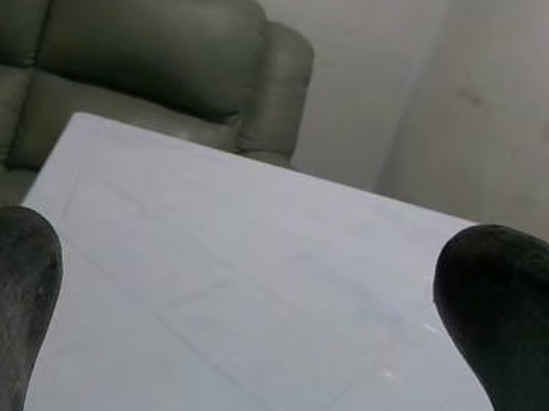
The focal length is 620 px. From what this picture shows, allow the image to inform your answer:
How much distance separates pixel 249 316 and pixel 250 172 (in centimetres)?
39.2

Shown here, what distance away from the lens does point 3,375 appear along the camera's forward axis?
0.08 metres

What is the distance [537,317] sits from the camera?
0.08 meters

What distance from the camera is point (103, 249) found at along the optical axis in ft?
1.42

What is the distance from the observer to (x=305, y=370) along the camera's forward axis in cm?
37.6

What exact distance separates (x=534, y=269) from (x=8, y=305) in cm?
6.8

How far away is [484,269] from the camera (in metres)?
0.09

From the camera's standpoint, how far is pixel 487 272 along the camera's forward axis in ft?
0.30

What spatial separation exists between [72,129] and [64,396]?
470 millimetres

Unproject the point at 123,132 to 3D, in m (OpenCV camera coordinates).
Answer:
(-0.187, -0.090, 0.750)

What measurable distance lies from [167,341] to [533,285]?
0.947 feet

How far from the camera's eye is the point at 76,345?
31.2 centimetres

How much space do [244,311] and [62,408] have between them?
6.76 inches

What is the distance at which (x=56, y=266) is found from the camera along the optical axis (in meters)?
0.10

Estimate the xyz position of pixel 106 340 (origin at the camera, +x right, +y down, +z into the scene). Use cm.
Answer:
(-9.0, 7.3, 32.6)

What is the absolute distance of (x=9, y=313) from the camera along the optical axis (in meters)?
0.08

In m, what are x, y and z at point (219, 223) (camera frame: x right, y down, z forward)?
(-0.052, 0.017, 0.569)

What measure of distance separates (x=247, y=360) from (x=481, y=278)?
0.28m
